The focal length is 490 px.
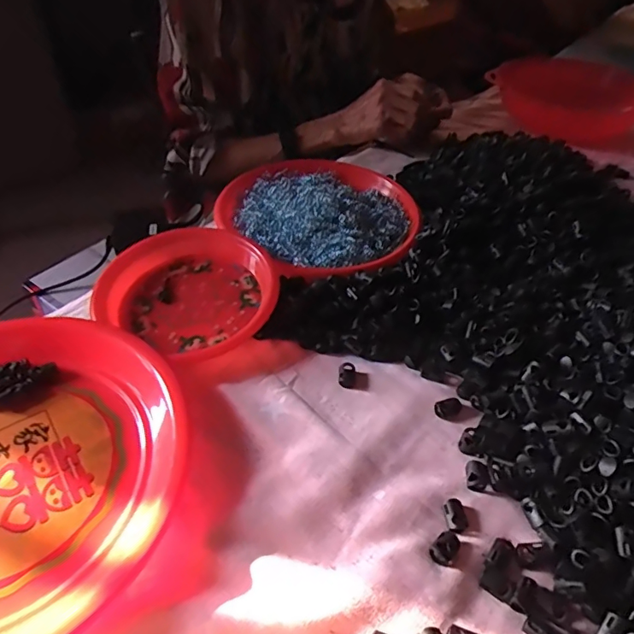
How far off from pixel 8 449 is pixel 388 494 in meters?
0.267

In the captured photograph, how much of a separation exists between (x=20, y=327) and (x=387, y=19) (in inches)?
59.56

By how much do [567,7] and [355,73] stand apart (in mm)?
550

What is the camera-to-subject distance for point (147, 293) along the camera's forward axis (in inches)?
18.13

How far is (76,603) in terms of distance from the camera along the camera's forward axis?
0.272m

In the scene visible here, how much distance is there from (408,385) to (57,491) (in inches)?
10.65

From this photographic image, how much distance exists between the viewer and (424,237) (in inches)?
20.27

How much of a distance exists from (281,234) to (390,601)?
346mm

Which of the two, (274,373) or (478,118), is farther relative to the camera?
(478,118)

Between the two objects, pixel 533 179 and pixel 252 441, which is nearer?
pixel 252 441

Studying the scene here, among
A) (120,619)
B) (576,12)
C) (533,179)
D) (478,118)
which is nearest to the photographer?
(120,619)

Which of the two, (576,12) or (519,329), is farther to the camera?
(576,12)

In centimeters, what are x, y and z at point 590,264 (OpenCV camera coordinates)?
(26.3, -5.0, 47.1)

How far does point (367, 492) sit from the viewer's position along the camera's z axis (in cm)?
34.3

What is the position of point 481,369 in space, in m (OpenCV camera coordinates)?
(0.135, 0.043, 0.404)

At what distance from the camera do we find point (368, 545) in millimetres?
318

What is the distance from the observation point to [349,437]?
371 millimetres

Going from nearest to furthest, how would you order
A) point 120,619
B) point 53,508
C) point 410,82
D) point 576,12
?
point 120,619 → point 53,508 → point 410,82 → point 576,12

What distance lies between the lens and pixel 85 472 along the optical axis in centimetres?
33.7

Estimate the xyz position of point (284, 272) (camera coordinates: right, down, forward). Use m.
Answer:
(-0.032, -0.042, 0.472)

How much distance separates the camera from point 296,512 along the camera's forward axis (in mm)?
330

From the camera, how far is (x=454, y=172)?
0.607m

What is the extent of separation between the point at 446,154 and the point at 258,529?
53.4 cm
